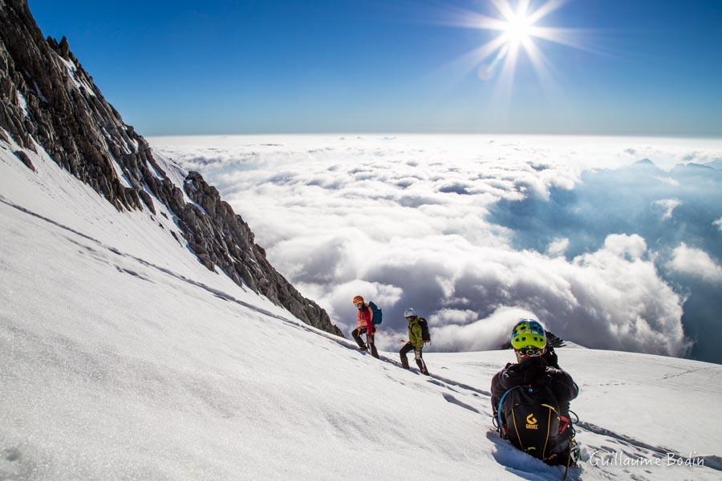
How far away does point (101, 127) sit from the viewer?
37.1 m

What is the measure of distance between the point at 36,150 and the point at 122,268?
22.3 m

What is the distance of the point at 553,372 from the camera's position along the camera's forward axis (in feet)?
18.2

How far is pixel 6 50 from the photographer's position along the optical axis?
27.4 meters

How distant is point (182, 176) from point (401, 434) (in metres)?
47.8

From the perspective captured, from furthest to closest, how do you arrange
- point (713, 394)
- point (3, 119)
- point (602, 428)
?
point (3, 119)
point (713, 394)
point (602, 428)

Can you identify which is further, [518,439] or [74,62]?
[74,62]

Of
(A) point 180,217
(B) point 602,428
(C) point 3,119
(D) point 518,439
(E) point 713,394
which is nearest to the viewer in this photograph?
(D) point 518,439

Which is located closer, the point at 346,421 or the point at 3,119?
the point at 346,421

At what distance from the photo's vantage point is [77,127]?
30625mm

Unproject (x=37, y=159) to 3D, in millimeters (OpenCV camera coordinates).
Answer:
(-20420, -5086, 22281)

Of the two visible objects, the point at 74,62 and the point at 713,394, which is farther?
the point at 74,62

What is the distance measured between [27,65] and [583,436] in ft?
144

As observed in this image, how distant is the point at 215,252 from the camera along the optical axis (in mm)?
33719

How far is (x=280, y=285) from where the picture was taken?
4109 centimetres

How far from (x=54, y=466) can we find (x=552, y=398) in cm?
580

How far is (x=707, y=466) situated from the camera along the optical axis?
823 centimetres

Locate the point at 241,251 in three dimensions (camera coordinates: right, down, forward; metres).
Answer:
(-13.92, 1.27, 41.28)

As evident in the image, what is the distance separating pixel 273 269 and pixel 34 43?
1198 inches

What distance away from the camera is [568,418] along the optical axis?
5359 mm

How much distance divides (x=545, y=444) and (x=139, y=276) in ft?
30.8

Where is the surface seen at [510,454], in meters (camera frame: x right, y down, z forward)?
(2.28, 3.27, 5.38)

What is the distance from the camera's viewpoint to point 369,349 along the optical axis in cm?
1267
